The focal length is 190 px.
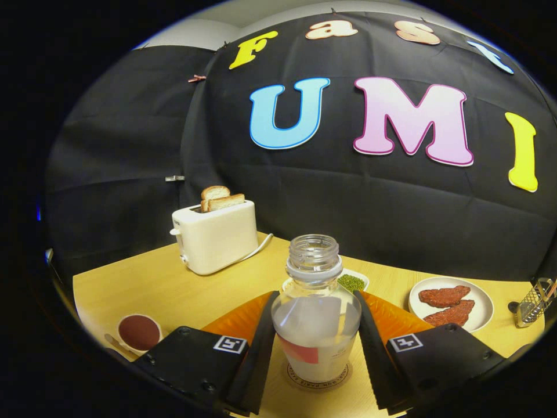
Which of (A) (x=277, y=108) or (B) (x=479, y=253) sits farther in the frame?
(A) (x=277, y=108)

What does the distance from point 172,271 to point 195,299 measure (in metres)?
0.145

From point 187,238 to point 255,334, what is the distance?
1.210 ft

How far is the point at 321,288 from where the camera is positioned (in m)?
0.097

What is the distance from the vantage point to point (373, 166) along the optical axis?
1.458 feet

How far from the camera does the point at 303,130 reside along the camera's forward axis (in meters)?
0.547

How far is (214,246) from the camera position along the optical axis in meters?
0.431

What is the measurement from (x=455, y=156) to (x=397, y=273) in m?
0.386

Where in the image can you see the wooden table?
(158, 284)

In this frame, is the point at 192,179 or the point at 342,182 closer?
the point at 342,182

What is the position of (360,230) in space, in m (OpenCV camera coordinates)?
(0.232, 0.069, 0.501)

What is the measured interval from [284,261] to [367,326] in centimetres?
42.5

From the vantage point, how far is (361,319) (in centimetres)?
9.3

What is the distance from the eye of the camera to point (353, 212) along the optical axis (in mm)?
504

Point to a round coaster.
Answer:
(318, 385)

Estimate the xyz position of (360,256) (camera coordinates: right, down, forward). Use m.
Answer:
(0.241, 0.164, 0.517)

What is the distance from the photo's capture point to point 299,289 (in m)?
0.103

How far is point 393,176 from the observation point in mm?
417

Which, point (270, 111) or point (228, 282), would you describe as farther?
point (270, 111)
